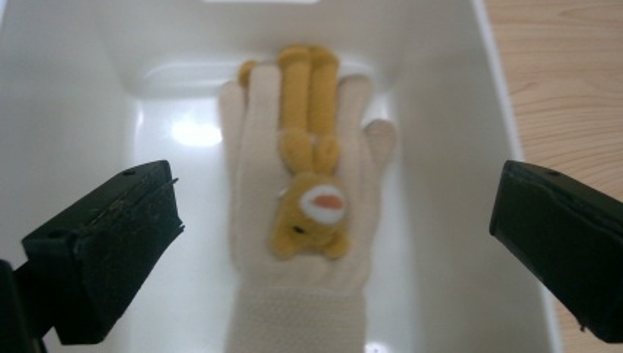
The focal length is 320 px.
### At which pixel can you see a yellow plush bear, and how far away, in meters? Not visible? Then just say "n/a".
(306,221), 0.148 m

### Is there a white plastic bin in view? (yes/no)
Yes

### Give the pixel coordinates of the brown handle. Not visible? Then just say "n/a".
n/a

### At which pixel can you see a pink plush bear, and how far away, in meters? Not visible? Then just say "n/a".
n/a

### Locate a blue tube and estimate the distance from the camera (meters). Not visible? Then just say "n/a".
n/a

